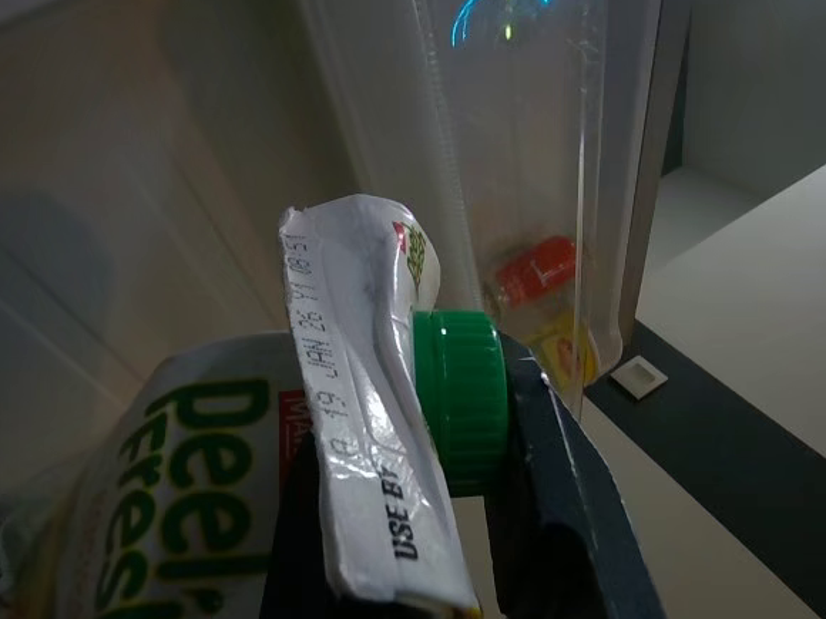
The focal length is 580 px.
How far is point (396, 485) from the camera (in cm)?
6.4
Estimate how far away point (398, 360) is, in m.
0.077
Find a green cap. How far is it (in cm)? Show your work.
Position in the image: (460, 377)
Edge pixels: (454, 310), (472, 494)
Apparent span = √((472 − 454)² + (494 − 310)²) = 185 px
Actual span ≈ 2.7 cm
Depth = focal length × actual span / apparent span = 580 × 2.7 / 185 = 8.5 cm
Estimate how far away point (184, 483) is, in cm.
8.8
